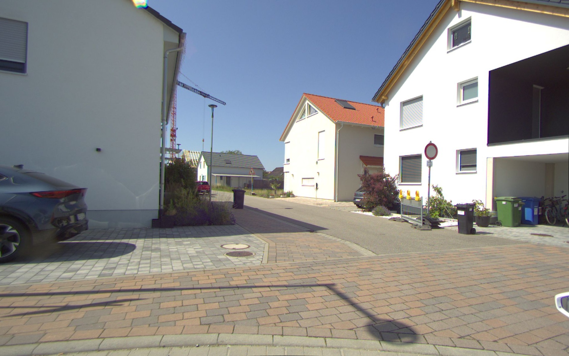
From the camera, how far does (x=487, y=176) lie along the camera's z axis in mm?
11550

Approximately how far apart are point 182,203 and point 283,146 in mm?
20555

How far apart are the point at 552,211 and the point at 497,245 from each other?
781 centimetres

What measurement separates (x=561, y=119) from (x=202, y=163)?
60.4 metres

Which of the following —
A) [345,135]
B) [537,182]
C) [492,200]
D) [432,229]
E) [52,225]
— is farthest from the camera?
[345,135]

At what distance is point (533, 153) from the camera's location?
1075 centimetres

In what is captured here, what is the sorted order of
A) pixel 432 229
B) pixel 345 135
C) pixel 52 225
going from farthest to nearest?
pixel 345 135
pixel 432 229
pixel 52 225

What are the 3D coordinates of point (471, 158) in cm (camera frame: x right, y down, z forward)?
(777, -89, 1231)

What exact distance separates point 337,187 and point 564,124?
12.8 meters

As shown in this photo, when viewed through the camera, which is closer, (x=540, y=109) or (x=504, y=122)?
(x=504, y=122)

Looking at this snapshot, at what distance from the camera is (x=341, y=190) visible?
22.2 m

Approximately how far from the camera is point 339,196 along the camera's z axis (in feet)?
72.8

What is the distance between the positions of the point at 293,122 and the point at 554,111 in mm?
19190

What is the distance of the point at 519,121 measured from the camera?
41.5 ft

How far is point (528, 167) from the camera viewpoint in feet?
42.4

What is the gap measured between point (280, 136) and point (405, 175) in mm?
17139

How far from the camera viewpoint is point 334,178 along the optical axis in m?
22.0

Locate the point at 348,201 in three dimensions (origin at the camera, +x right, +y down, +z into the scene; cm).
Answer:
(441, 145, 2070)

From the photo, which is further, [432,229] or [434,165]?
[434,165]

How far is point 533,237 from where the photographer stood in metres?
8.20

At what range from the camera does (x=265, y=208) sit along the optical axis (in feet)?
52.4

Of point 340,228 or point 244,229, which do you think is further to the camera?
point 340,228

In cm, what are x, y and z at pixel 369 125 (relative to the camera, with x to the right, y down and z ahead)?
(650, -409, 2278)
